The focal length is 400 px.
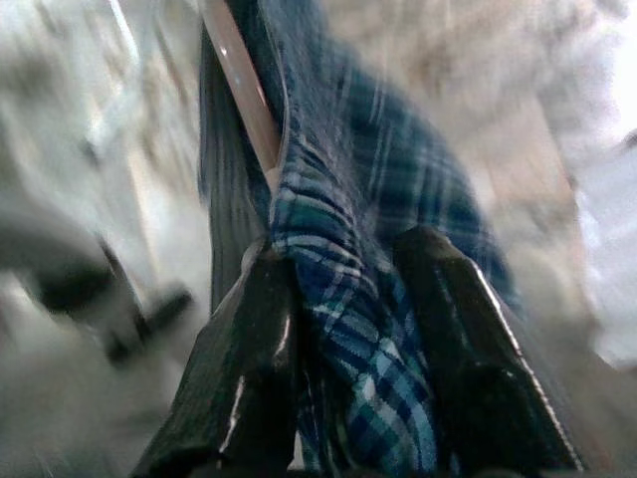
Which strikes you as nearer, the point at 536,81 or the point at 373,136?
the point at 373,136

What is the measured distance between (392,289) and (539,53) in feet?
4.748

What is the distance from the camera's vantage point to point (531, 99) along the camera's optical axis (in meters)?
1.150

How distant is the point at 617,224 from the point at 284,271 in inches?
39.58

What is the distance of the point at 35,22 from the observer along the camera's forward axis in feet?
3.742

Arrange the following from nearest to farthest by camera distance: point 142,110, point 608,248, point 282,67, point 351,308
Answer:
point 351,308 → point 282,67 → point 608,248 → point 142,110

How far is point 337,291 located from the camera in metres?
0.073

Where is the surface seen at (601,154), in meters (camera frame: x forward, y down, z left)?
(1.090, -0.217, -0.771)

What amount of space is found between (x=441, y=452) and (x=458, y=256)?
0.033m

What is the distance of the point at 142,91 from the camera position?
1.070m

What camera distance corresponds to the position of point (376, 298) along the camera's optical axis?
7.4cm

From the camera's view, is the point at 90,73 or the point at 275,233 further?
the point at 90,73

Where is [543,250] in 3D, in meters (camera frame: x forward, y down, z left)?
(0.961, 0.037, -0.541)

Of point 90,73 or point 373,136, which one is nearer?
point 373,136

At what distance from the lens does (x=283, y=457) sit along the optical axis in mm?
62

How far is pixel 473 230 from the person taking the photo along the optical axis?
0.142m

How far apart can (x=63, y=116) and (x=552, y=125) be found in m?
1.303

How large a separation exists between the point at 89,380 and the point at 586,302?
1.090 meters

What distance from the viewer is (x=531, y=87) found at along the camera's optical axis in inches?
46.07

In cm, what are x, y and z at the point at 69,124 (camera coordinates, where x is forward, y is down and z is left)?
(101.3, -27.7, 62.5)

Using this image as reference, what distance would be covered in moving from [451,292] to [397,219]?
64 millimetres

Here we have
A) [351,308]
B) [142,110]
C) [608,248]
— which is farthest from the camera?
[142,110]

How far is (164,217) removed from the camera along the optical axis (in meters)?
0.934
